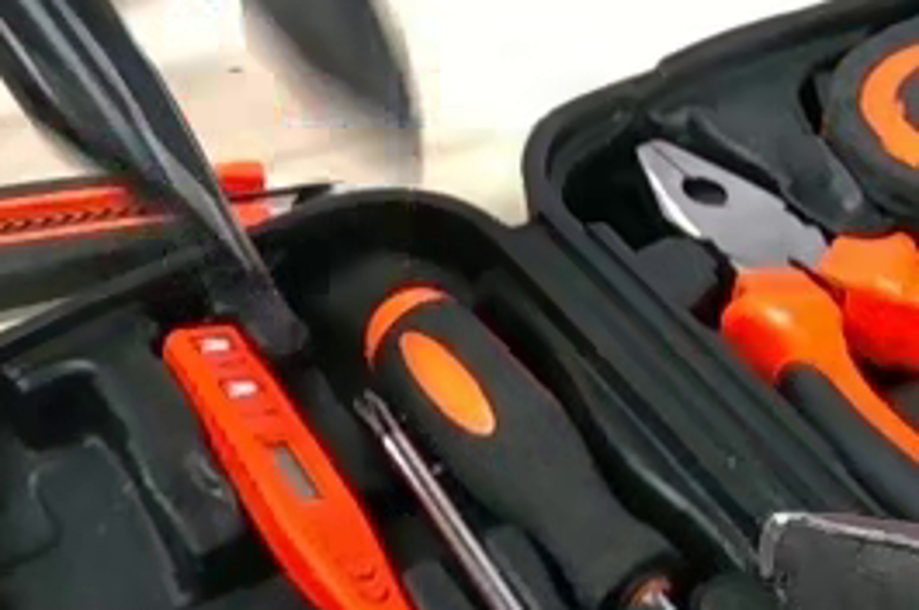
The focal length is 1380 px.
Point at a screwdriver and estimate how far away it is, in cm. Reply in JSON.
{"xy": [293, 490], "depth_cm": 25.0}
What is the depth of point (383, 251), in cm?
29.4
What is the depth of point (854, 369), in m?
0.243
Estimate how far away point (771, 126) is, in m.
0.296
